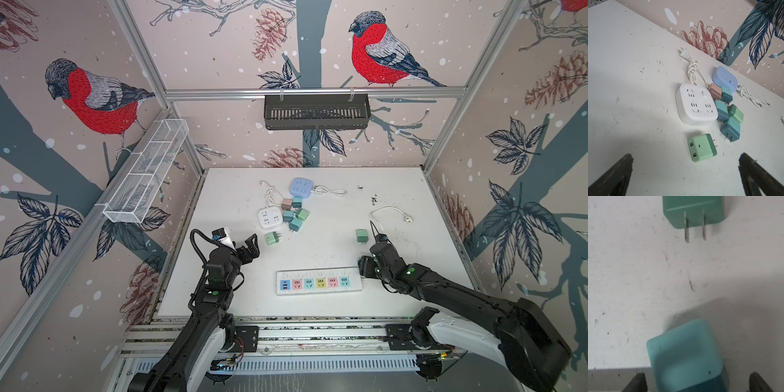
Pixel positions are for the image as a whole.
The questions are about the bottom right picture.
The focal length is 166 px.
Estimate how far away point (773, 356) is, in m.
0.110
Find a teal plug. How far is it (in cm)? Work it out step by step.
Pixel: (686, 371)
Edge pixels: (657, 390), (725, 367)
Span in pixels = √((725 − 657)² + (390 − 367)²) = 72 px
Actual span ≈ 4.4 cm
Depth = focal length × actual span ÷ span in pixels = 166 × 4.4 ÷ 72 = 10.1 cm
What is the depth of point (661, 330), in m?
0.130
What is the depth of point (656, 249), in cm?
13.8
